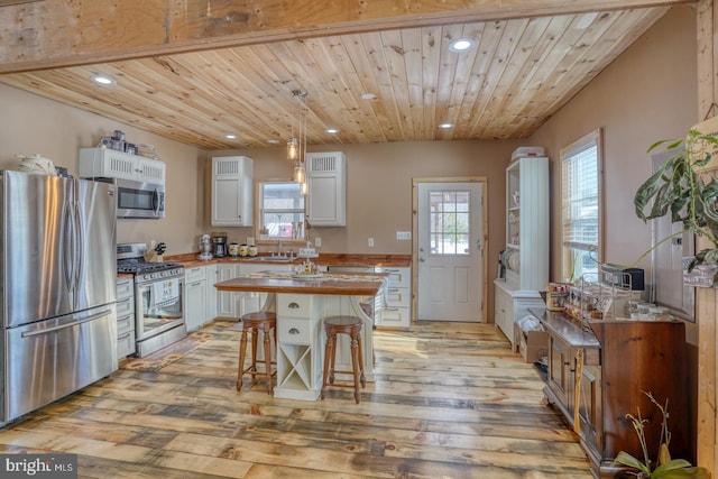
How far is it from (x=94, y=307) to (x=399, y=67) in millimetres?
3216

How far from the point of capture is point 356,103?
3.63 m

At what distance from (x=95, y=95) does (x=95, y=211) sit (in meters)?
1.14

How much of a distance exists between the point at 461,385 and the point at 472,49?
2642mm

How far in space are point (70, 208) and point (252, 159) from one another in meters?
3.04

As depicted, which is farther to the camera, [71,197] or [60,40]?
[71,197]

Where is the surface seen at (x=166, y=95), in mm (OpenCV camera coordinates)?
(-1800, -1343, 3408)

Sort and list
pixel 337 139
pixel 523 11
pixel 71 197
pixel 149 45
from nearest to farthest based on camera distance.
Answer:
pixel 523 11 < pixel 149 45 < pixel 71 197 < pixel 337 139

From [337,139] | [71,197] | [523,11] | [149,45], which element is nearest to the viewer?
[523,11]

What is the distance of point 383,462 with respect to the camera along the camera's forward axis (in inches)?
83.8

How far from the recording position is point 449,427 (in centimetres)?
249

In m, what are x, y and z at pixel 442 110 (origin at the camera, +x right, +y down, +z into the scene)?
(0.88, -1.36, 3.84)

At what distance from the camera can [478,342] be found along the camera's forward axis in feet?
14.0

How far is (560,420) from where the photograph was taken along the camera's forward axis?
8.46 feet

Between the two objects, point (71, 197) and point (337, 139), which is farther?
point (337, 139)

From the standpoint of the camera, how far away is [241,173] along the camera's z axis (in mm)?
5383

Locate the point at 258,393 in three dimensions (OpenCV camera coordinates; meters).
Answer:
(-0.83, 1.27, 3.00)

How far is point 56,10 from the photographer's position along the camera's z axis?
6.98ft

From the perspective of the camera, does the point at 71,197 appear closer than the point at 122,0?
No

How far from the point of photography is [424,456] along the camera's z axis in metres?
2.19

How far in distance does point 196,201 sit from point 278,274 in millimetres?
3017

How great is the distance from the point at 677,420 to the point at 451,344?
2390mm

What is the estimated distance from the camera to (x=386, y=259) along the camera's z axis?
5.30m
